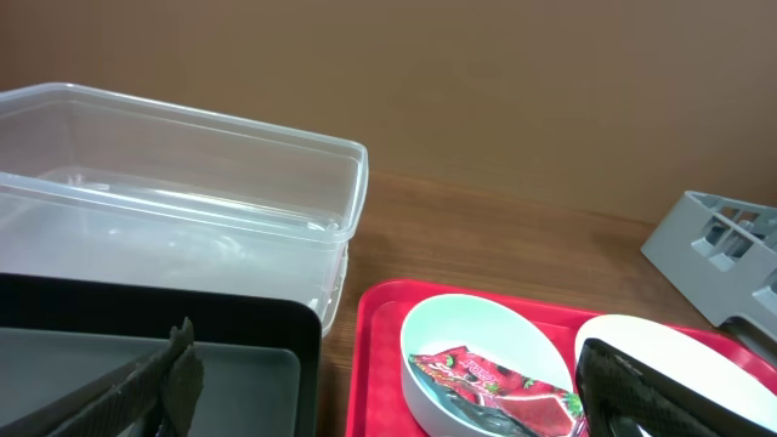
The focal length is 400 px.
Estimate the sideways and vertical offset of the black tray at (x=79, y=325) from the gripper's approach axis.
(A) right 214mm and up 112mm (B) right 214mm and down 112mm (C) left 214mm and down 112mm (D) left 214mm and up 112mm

C

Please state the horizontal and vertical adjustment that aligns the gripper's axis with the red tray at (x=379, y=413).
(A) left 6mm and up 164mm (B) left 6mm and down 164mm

B

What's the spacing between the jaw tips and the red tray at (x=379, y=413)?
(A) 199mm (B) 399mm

A

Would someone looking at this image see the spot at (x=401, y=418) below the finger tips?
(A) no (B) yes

B

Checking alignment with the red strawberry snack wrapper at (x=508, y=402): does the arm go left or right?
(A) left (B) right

B

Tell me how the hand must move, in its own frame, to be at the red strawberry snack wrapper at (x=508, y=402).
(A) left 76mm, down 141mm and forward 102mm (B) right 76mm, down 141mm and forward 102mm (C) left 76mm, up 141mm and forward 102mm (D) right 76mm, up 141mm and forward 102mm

B

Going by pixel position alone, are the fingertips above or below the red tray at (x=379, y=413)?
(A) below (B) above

B

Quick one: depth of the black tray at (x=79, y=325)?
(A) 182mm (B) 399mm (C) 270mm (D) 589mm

C

